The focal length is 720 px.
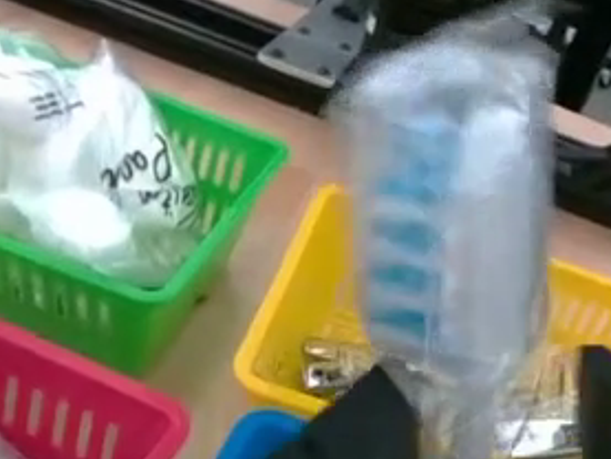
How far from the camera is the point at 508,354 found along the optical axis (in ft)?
0.294

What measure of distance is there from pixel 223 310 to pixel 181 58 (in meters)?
0.217

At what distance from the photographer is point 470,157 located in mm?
85

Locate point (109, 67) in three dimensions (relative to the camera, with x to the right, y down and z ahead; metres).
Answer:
(-0.069, -0.058, 0.273)

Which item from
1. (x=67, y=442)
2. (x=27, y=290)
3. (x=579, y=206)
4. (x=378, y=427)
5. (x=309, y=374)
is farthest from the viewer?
(x=579, y=206)

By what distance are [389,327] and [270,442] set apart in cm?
10.5

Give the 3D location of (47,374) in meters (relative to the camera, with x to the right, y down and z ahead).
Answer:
(-0.062, 0.035, 0.186)

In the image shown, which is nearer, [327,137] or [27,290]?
[27,290]

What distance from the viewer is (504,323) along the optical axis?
0.089 m

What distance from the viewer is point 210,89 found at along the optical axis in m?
0.440

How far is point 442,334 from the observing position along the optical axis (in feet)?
0.295

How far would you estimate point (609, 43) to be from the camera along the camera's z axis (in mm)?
761

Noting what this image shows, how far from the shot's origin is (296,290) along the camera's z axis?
24.1 cm

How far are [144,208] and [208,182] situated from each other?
0.059 meters

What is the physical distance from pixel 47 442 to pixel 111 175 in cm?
9.1

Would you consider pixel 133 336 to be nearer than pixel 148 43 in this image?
Yes

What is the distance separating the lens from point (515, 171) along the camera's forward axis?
8.5 cm

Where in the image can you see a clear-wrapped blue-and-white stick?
(457, 261)
